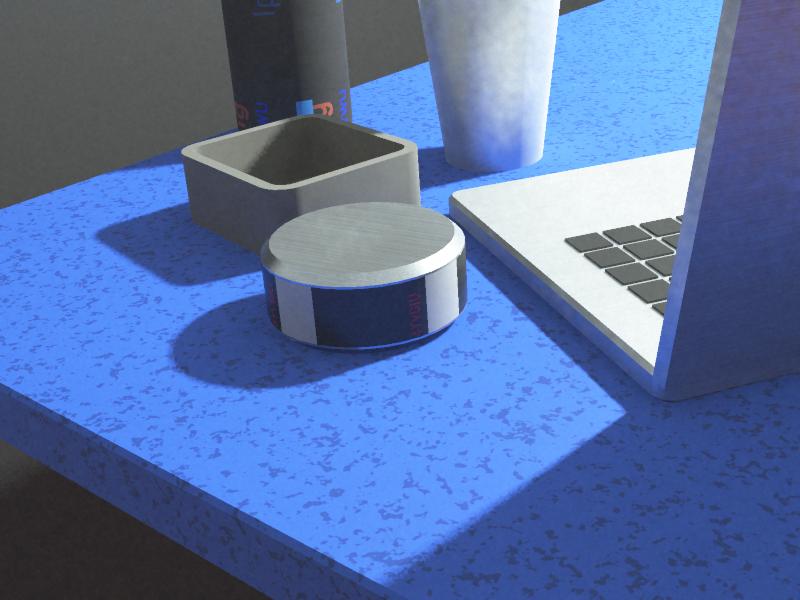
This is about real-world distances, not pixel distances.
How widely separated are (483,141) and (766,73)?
0.308 metres

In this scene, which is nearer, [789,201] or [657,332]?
[789,201]

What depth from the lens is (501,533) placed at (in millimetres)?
333

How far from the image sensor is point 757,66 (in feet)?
1.035

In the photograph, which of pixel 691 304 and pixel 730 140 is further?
pixel 691 304

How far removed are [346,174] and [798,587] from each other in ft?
0.973

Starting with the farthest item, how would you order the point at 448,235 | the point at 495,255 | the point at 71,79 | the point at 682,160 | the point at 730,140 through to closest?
the point at 71,79 > the point at 682,160 > the point at 495,255 > the point at 448,235 > the point at 730,140

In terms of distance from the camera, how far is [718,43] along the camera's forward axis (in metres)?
0.315

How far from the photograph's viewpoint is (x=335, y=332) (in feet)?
1.428

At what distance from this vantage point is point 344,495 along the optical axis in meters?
0.356

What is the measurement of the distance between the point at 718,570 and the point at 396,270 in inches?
6.75

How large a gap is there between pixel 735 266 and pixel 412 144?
0.235m

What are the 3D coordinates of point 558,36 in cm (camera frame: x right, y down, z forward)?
(13.1, -21.8, 92.3)

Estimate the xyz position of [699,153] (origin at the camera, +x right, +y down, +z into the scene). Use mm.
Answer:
(90, -44, 335)

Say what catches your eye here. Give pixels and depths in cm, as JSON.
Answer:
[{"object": "tray", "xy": [290, 161], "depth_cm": 62.2}]

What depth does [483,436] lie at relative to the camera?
0.382 metres

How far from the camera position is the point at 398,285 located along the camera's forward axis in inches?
16.84

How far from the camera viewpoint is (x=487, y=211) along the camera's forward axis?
54.0 cm
